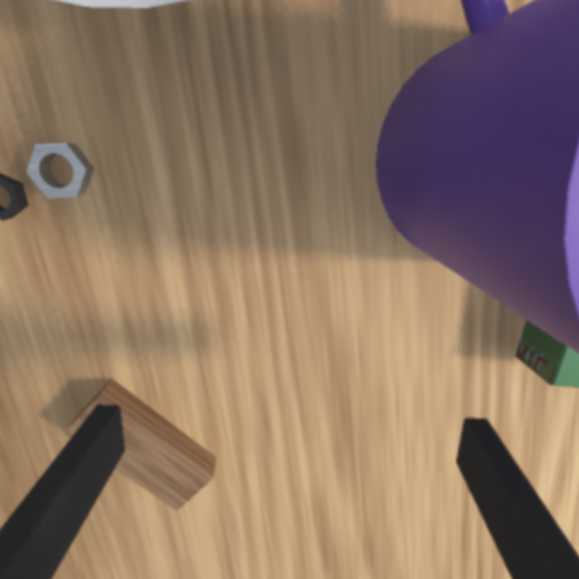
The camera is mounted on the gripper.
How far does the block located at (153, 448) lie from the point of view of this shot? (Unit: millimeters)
177 millimeters
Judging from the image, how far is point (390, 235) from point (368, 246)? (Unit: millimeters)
9 millimeters
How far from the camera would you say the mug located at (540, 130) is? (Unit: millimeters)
67 millimeters
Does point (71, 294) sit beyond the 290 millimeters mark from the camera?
no
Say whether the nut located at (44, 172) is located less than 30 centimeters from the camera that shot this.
yes
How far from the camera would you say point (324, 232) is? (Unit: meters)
0.172 meters
